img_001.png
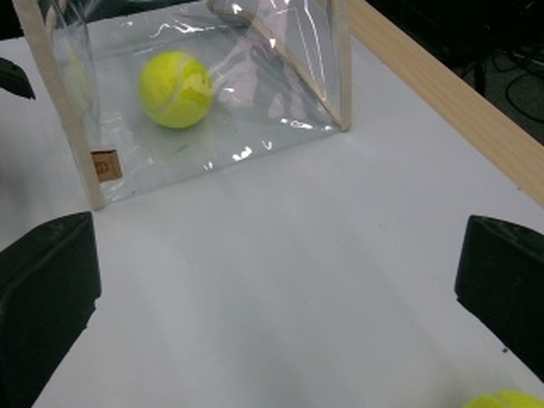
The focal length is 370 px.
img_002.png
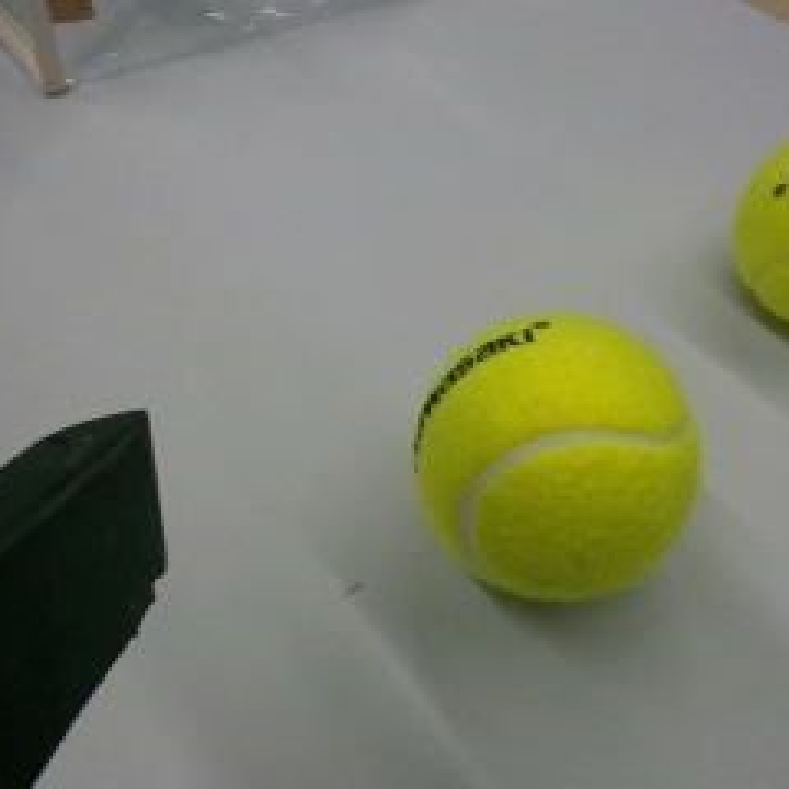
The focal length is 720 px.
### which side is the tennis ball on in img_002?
right

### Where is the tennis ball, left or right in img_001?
left

